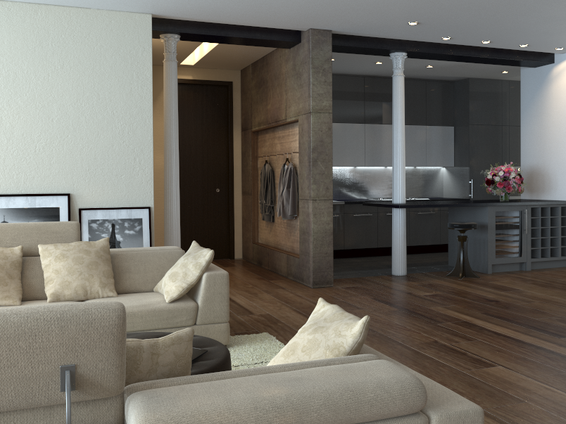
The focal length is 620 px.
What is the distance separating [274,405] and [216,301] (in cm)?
301

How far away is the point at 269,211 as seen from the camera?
876cm

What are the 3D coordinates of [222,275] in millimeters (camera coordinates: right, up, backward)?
(-438, -461, -4601)

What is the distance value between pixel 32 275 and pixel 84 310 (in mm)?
3376

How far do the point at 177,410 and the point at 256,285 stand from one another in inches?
235

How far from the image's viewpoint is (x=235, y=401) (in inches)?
63.8

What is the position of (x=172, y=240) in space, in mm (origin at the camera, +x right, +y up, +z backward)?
(-1242, -322, -7088)

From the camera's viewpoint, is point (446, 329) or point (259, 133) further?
point (259, 133)

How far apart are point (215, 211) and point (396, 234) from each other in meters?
3.14

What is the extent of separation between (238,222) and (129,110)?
3.78m

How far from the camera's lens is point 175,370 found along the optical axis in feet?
6.22

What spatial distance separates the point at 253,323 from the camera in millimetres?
5513

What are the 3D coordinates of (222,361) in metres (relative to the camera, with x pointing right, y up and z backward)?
(-0.30, -0.75, -3.18)

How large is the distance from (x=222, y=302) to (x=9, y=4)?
12.2 feet

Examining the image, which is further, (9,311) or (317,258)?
(317,258)

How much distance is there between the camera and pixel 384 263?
9.29 meters

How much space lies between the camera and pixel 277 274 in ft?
27.3

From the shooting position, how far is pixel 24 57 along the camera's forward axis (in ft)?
20.1

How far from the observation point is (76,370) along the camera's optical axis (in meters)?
1.62

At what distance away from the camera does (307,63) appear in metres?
7.20

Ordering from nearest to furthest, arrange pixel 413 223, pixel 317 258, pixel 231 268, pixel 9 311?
pixel 9 311 → pixel 317 258 → pixel 231 268 → pixel 413 223

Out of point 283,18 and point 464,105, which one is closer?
point 283,18

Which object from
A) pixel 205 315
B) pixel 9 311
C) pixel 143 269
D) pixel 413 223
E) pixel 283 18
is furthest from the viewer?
pixel 413 223
